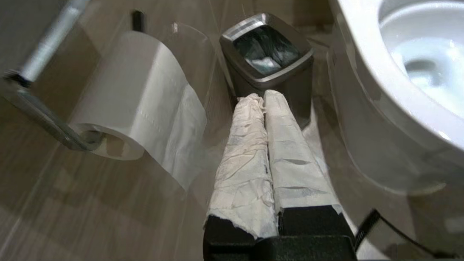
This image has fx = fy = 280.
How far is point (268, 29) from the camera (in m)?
0.723
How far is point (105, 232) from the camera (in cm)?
31.8
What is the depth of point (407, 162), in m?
0.551
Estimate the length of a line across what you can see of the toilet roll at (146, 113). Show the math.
Actual span ≈ 10.9 cm
Edges: (129, 159), (171, 53)
Apparent span = √((171 - 129)² + (159 - 53)²) = 114 px
